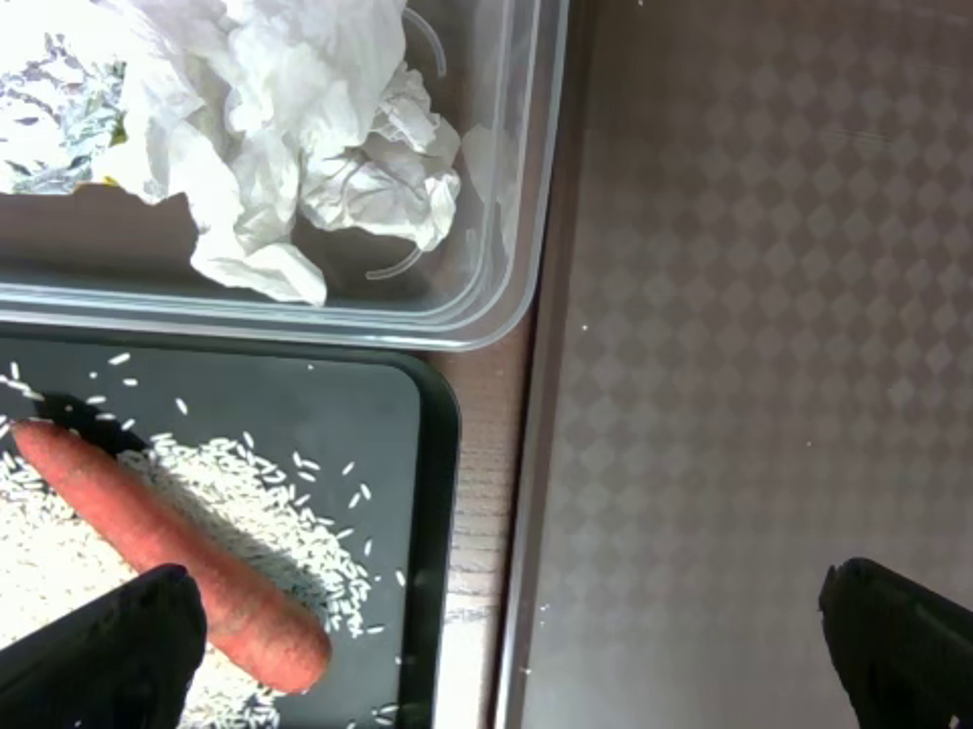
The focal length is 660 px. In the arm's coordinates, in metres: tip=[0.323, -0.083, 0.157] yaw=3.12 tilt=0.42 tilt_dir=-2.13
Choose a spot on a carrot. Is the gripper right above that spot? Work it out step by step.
Carrot: at (266, 630)
Where the gripper would land: (410, 412)
Gap right in the image ≈ -0.052 m
Gap up in the image ≈ -0.071 m
Image right, in the arm's axes = (cos(yaw), sin(yaw)) = (cos(3.12), sin(3.12)) = (-1.000, 0.022)
Image up, in the arm's axes = (-sin(yaw), cos(yaw)) = (-0.022, -1.000)
Move = gap right × image right + gap up × image up = -0.052 × (-1.000, 0.022) + (-0.071) × (-0.022, -1.000) = (0.054, 0.070) m
Goal = tip + move = (0.323, -0.083) + (0.054, 0.070) = (0.377, -0.013) m
Length of the move = √(0.054² + 0.070²) = 0.088 m
Lined up (within 0.02 m)? 0.088 ≥ 0.02, so no
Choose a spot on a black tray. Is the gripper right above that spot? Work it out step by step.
Black tray: at (347, 406)
Where the gripper would land: (410, 412)
Gap right in the image ≈ -0.024 m
Gap up in the image ≈ 0.002 m
Image right, in the arm's axes = (cos(yaw), sin(yaw)) = (cos(3.12), sin(3.12)) = (-1.000, 0.022)
Image up, in the arm's axes = (-sin(yaw), cos(yaw)) = (-0.022, -1.000)
Move = gap right × image right + gap up × image up = -0.024 × (-1.000, 0.022) + 0.002 × (-0.022, -1.000) = (0.024, -0.003) m
Goal = tip + move = (0.323, -0.083) + (0.024, -0.003) = (0.347, -0.086) m
Length of the move = √(0.024² + (-0.003)²) = 0.024 m
Lined up (within 0.02 m)? 0.024 ≥ 0.02, so no
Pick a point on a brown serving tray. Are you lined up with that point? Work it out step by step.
Brown serving tray: at (848, 300)
Where the gripper would land: (410, 412)
Gap right in the image ≈ 0.189 m
Gap up in the image ≈ 0.045 m
Image right, in the arm's axes = (cos(yaw), sin(yaw)) = (cos(3.12), sin(3.12)) = (-1.000, 0.022)
Image up, in the arm's axes = (-sin(yaw), cos(yaw)) = (-0.022, -1.000)
Move = gap right × image right + gap up × image up = 0.189 × (-1.000, 0.022) + 0.045 × (-0.022, -1.000) = (-0.190, -0.041) m
Goal = tip + move = (0.323, -0.083) + (-0.190, -0.041) = (0.133, -0.124) m
Length of the move = √((-0.190)² + (-0.041)²) = 0.194 m
Lined up (within 0.02 m)? 0.194 ≥ 0.02, so no
